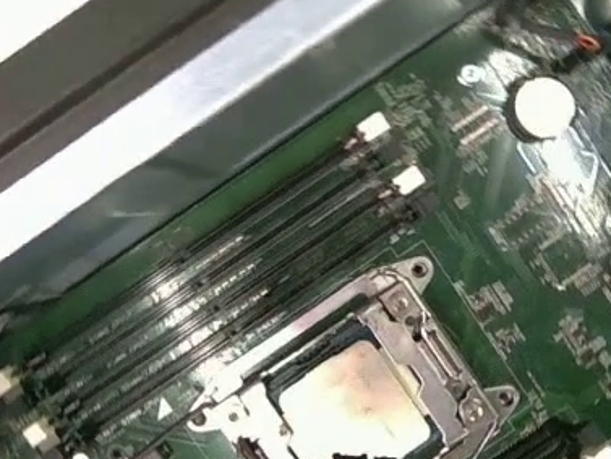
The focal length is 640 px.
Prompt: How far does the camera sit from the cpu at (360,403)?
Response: 222 mm

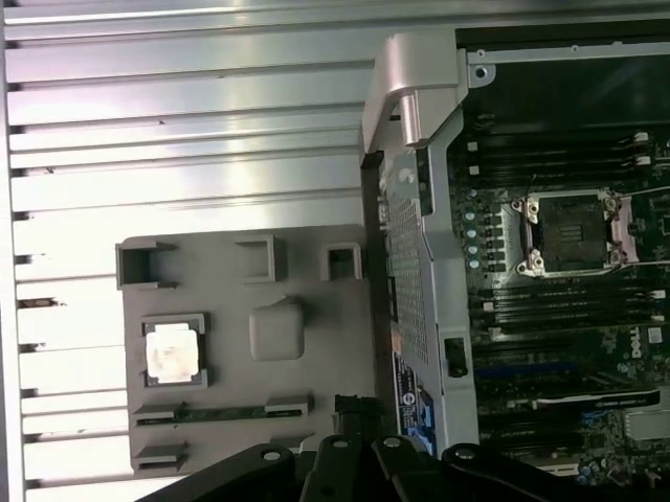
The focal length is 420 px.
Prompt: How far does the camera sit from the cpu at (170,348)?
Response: 347 mm

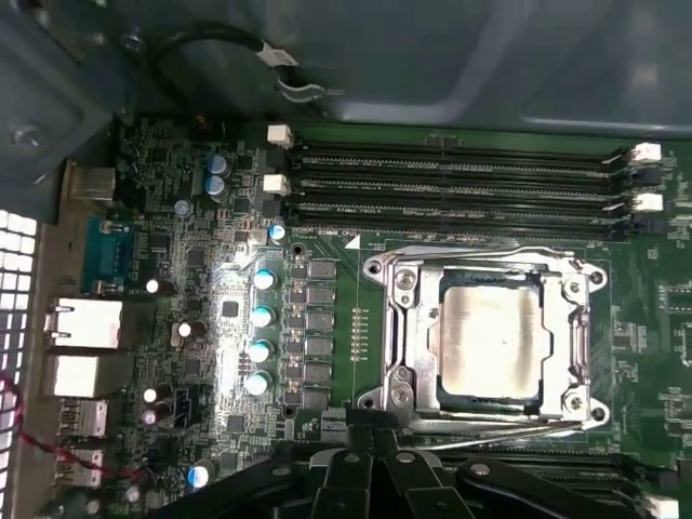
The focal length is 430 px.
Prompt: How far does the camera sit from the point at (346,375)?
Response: 177 mm

